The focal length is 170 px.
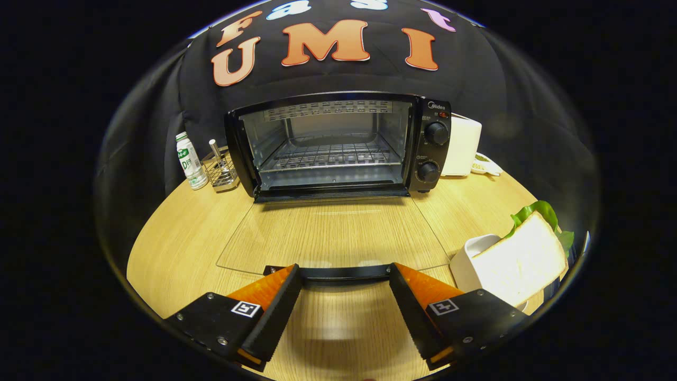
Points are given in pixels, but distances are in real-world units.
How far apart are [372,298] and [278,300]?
10.6cm

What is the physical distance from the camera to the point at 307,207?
0.897 feet

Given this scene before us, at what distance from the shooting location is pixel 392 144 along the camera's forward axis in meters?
0.295

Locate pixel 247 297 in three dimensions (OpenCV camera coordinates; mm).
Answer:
(-62, 73, 81)

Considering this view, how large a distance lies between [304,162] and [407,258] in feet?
0.884

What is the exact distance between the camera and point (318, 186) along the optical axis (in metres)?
0.271

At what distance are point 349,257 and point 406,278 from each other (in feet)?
0.297

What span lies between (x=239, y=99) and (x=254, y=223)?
719mm

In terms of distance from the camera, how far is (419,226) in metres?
0.235

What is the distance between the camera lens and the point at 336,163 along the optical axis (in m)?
0.332

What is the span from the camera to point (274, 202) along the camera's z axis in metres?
0.264

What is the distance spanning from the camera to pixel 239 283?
155 mm

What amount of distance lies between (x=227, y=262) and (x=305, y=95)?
269mm

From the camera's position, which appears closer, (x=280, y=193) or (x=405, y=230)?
(x=405, y=230)

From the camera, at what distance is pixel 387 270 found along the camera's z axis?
0.494ft

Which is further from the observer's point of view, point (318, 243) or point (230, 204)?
point (230, 204)

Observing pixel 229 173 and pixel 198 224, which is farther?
pixel 229 173

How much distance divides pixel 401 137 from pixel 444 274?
0.227m

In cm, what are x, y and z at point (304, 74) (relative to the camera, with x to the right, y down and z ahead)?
(-15.3, -55.3, 49.8)

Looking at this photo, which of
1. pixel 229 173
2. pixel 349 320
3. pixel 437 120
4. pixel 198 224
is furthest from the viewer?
pixel 229 173

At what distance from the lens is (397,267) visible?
0.447 ft

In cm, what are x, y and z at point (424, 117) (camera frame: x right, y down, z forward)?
(10.9, -12.2, 19.0)

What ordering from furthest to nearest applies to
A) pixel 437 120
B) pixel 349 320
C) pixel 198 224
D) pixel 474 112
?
pixel 474 112 > pixel 198 224 > pixel 437 120 > pixel 349 320
